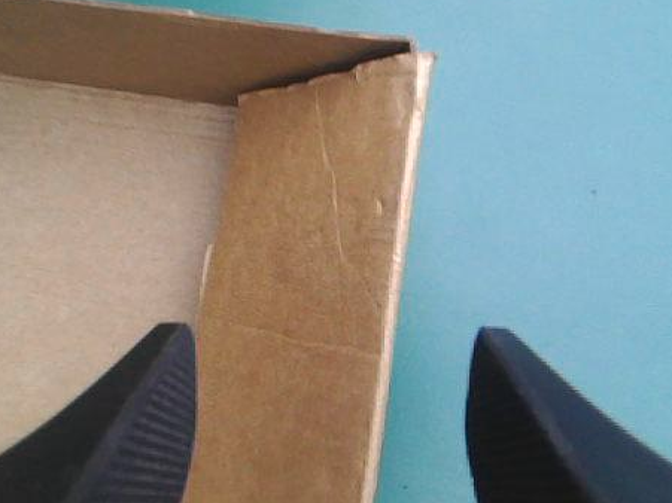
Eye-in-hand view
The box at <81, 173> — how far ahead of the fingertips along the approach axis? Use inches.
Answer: 7.2 inches
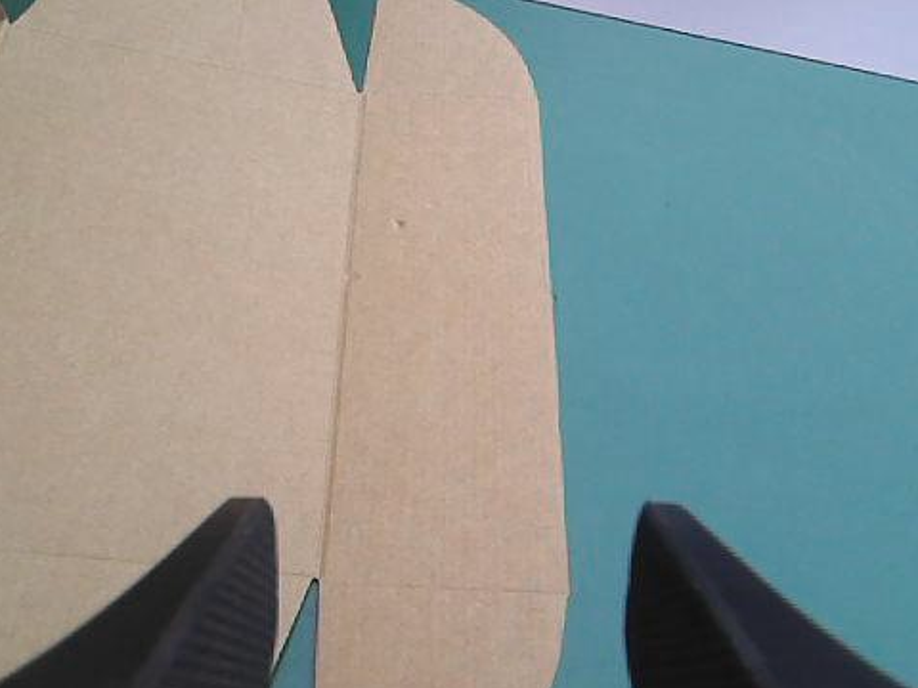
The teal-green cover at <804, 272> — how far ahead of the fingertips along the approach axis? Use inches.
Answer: 13.8 inches
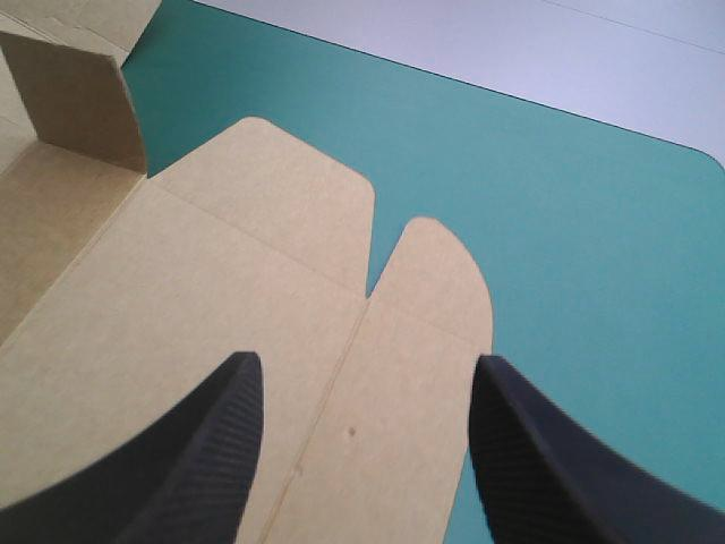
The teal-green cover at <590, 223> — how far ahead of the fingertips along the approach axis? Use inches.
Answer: 15.0 inches
